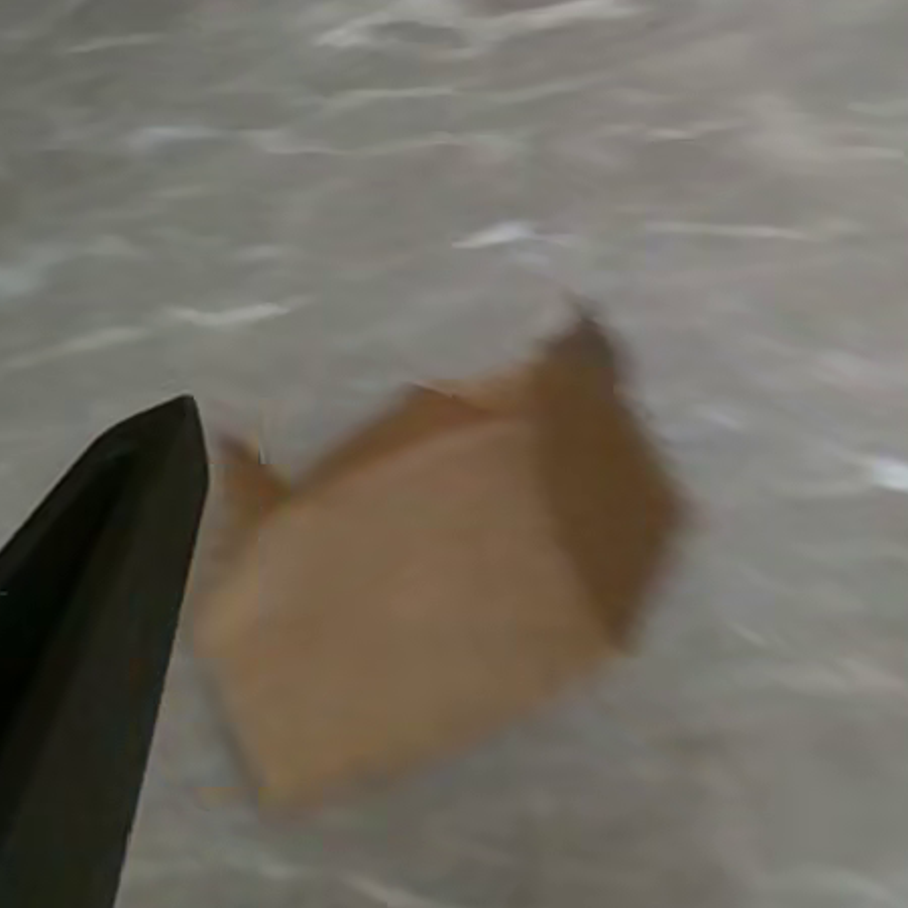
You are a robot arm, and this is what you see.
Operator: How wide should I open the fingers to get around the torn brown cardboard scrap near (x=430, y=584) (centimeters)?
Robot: 7.7 cm
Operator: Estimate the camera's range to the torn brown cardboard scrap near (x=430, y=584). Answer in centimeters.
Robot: 28.6 cm
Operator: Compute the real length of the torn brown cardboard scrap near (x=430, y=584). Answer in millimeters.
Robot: 109 mm
